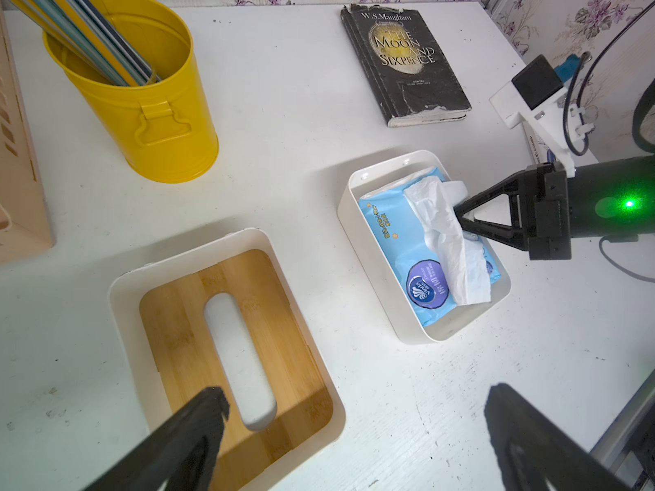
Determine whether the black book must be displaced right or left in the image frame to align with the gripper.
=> Left.
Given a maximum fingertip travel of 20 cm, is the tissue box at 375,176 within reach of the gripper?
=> No.
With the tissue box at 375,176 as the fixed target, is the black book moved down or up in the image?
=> Down.
